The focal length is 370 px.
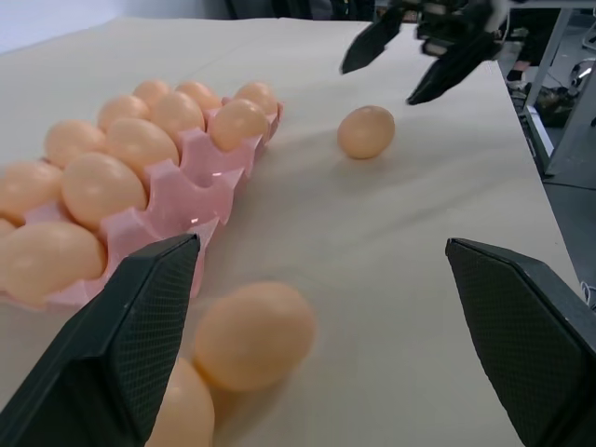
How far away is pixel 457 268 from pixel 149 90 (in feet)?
0.969

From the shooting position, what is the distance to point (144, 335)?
0.066 meters

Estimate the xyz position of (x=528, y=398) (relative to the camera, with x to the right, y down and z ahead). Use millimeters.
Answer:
(43, 33, 68)

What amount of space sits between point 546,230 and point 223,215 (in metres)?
0.201

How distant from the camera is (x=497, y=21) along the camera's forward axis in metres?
0.256

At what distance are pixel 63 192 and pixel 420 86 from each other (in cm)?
23.5

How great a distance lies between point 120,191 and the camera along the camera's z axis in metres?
0.186

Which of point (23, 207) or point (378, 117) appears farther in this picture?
point (378, 117)

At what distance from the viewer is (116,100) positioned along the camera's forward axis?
0.276 meters

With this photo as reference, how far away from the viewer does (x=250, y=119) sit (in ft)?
0.793

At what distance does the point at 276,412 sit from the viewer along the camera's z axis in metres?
0.146

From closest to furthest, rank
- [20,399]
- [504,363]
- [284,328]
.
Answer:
[20,399] → [504,363] → [284,328]

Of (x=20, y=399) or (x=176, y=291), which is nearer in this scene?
(x=20, y=399)

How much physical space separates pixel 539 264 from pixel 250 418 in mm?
120

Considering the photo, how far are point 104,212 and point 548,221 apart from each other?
0.870 feet

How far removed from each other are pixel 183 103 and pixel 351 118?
0.419 ft

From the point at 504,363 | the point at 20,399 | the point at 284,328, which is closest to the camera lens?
the point at 20,399

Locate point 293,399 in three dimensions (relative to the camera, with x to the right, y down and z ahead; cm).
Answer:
(-0.2, 7.2, 14.9)

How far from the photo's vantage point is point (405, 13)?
0.940ft

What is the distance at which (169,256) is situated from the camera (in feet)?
0.262

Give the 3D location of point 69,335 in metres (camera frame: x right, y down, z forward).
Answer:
(-0.037, 0.018, 0.059)

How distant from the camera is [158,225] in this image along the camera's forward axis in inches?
7.70

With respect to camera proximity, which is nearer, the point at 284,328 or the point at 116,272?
the point at 116,272
